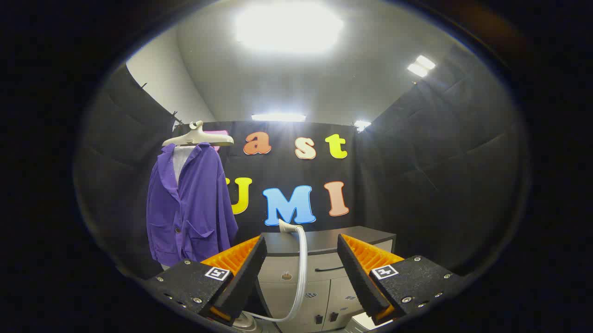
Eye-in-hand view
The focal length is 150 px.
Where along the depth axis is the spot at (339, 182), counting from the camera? Roughly 1.121 m from the viewpoint.
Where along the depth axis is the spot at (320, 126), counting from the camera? Roughly 1.373 m from the viewpoint.
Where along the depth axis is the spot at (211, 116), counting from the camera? Roughly 2.896 m from the viewpoint.
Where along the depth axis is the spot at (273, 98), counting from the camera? Roughly 2.629 m from the viewpoint.
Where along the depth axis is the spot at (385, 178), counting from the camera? Roughly 0.917 m from the viewpoint.
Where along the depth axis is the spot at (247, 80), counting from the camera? Roughly 2.051 m from the viewpoint.
